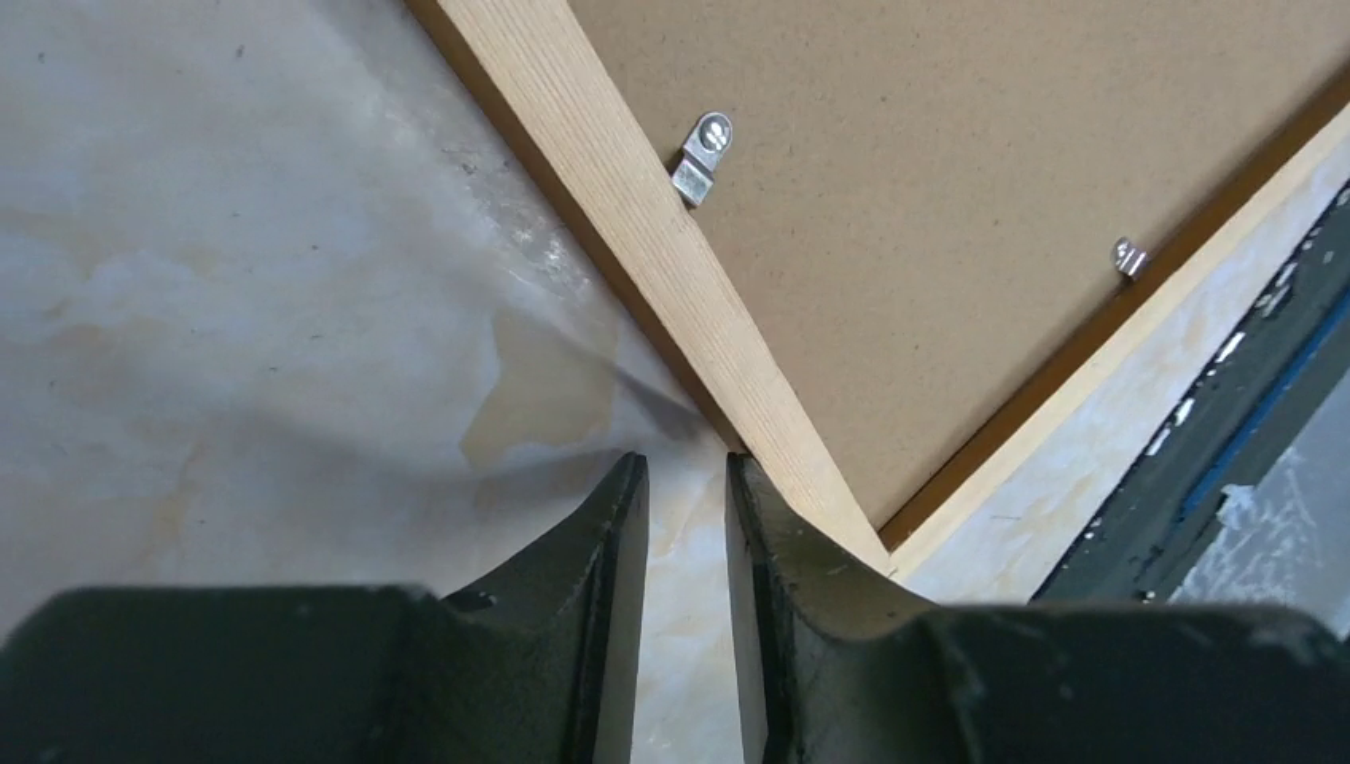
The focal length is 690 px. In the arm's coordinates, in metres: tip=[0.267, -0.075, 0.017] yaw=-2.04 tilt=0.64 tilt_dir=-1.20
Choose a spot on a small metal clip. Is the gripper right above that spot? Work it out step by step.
Small metal clip: pixel (710, 139)
Spot straight below the gripper: (668, 452)
Gap right in the image ≈ 0.006 m
Gap up in the image ≈ 0.068 m
Image right, in the arm's axes = (cos(yaw), sin(yaw)) = (cos(-2.04), sin(-2.04)) = (-0.452, -0.892)
Image up, in the arm's axes = (-sin(yaw), cos(yaw)) = (0.892, -0.452)
Move = gap right · image right + gap up · image up = 0.006 · (-0.452, -0.892) + 0.068 · (0.892, -0.452) = (0.058, -0.036) m
Target = tip + move = (0.267, -0.075) + (0.058, -0.036) = (0.325, -0.111) m
Length of the move = √(0.058² + (-0.036)²) = 0.068 m
Lined up (within 0.02 m)? 0.068 ≥ 0.02, so no
